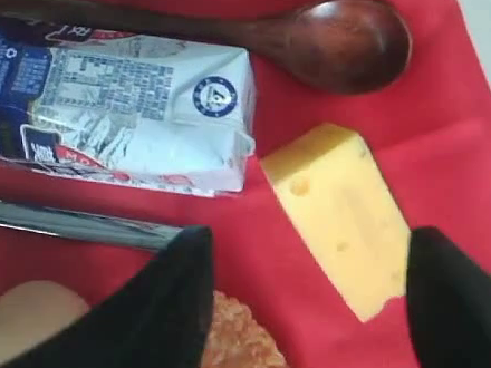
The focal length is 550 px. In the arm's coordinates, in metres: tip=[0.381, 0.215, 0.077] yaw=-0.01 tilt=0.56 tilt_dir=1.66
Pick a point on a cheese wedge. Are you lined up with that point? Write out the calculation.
Cheese wedge: at (338, 213)
Where the gripper would land: (319, 252)
Error right in the picture ≈ 0.007 m
Error up in the picture ≈ 0.013 m
Picture right, in the arm's axes = (cos(yaw), sin(yaw)) = (cos(-0.01), sin(-0.01)) = (1.000, -0.010)
Picture up, in the arm's axes = (-sin(yaw), cos(yaw)) = (0.010, 1.000)
Move = error right · picture right + error up · picture up = 0.007 · (1.000, -0.010) + 0.013 · (0.010, 1.000) = (0.007, 0.013) m
Goal = tip + move = (0.381, 0.215) + (0.007, 0.013) = (0.388, 0.228) m
Length of the move = √(0.007² + 0.013²) = 0.015 m
Lined up (within 0.02 m)? 0.015 < 0.02, so yes
